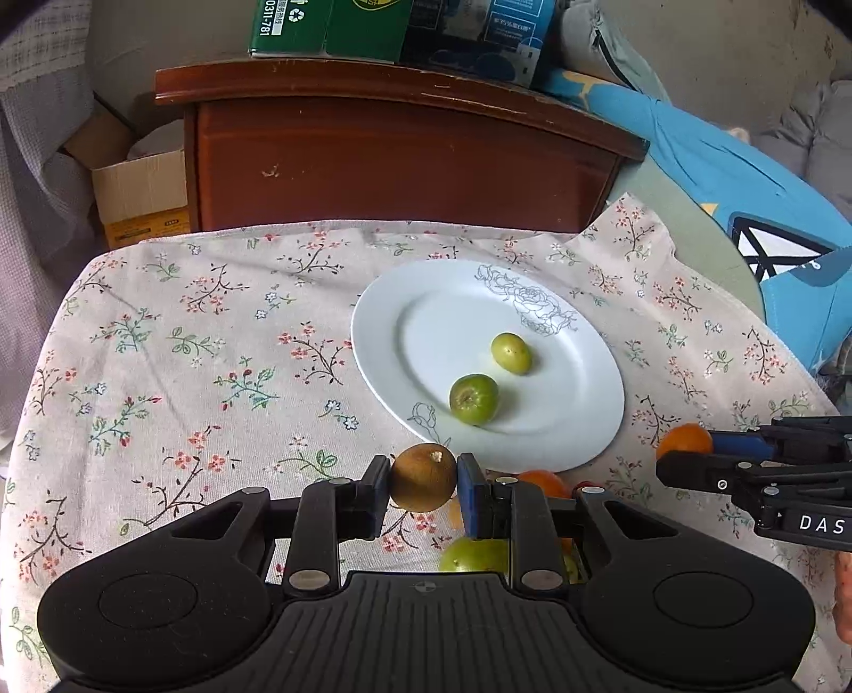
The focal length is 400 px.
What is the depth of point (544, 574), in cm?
6.1
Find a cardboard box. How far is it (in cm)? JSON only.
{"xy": [139, 196], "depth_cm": 32.9}
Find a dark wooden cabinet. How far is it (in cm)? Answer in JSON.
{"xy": [400, 155], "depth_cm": 30.9}
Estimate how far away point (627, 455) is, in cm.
24.6
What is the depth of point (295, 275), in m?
0.298
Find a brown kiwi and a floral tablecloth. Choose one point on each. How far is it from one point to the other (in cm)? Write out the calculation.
Brown kiwi: pixel (423, 478), depth ≈ 14.8 cm
Floral tablecloth: pixel (186, 347), depth ≈ 23.0 cm
Offset in the image plane ≈ 16.9 cm
Depth offset = 23.0 - 14.8 = 8.2 cm
Total distance = √(offset in the image plane² + depth offset²) = √(16.9² + 8.2²) = 18.8 cm
